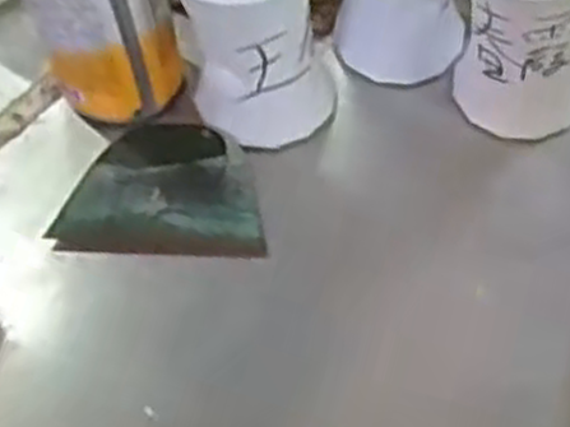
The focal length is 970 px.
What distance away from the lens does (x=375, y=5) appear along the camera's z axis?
16.52 inches

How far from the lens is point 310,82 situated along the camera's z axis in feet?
1.41

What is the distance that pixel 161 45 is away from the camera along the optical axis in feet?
1.39

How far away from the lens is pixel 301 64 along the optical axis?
415 mm

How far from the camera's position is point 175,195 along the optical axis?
41.5cm

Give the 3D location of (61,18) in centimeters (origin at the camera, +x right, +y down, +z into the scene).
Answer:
(-8.1, -7.3, 39.9)

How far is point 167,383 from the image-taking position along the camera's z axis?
0.47m

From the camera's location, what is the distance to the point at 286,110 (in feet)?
1.41

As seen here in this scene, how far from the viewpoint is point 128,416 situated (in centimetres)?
45.9

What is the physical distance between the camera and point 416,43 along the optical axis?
0.43 meters

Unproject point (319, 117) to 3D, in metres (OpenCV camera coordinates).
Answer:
(0.017, -0.042, 0.437)
